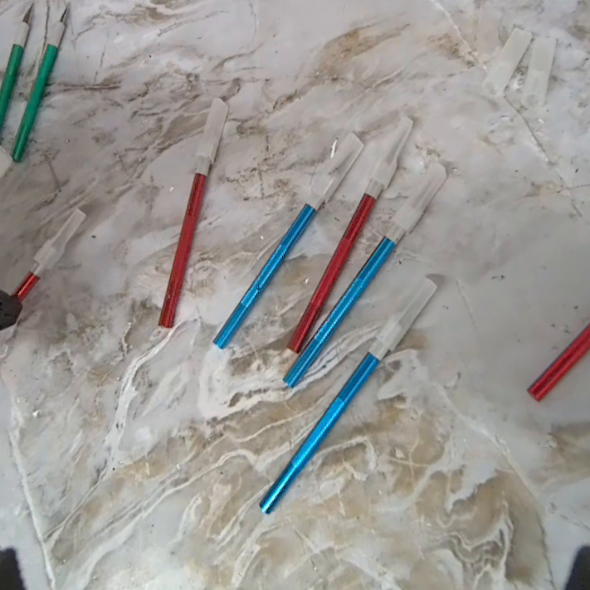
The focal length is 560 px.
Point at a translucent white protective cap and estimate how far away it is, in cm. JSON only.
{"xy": [392, 334], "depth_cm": 29.1}
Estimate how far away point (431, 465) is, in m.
0.277
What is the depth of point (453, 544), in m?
0.264
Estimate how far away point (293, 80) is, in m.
0.371
